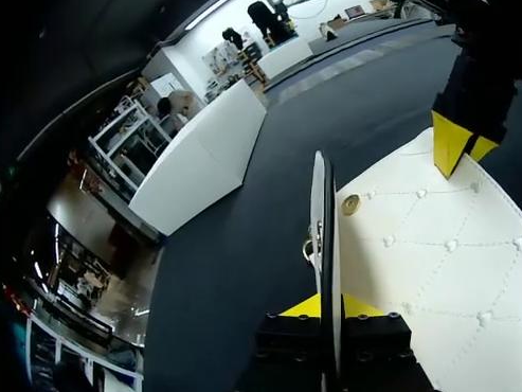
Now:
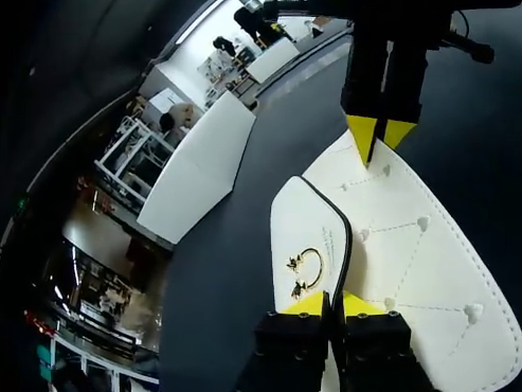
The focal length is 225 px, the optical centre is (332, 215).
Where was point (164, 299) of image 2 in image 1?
[153, 290]
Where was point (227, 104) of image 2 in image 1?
[241, 92]
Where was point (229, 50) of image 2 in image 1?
[237, 43]
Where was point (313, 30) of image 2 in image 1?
[328, 33]
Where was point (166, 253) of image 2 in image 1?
[150, 242]
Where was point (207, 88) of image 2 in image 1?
[208, 79]
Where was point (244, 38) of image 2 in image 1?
[253, 33]
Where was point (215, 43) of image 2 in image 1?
[224, 34]
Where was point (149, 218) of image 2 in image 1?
[144, 204]
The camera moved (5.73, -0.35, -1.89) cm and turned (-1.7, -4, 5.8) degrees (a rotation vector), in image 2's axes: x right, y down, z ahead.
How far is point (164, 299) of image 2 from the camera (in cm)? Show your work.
In image 1: (153, 290)
Lens distortion: too large to triangulate
Estimated depth ≈ 42.5 cm
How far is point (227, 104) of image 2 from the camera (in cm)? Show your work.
In image 1: (241, 92)
Lens distortion: too large to triangulate
Estimated depth ≈ 57.5 cm
